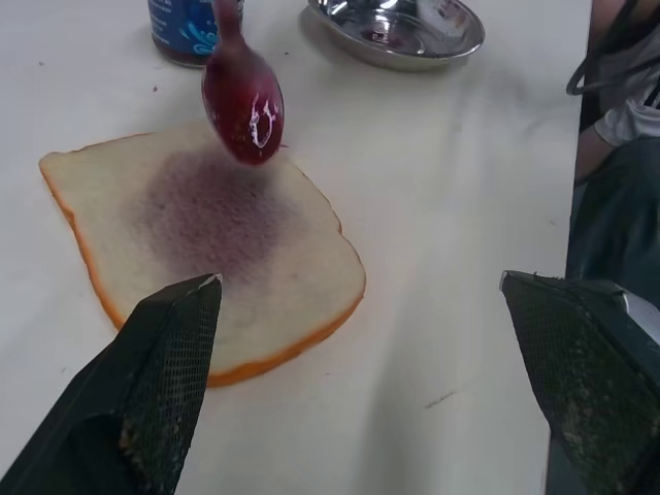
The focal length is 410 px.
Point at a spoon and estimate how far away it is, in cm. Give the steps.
Position in the image: (241, 93)
Endpoints: (203, 100), (268, 67)
Apparent size = sqrt((268 - 203)^2 + (100 - 67)^2) = 73 px
Physical size: about 2.8 cm
Depth = focal length * physical size / apparent size = 410 * 2.8 / 73 = 15.7 cm
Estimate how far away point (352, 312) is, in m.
0.164
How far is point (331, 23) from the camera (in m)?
0.280
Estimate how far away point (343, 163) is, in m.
0.223
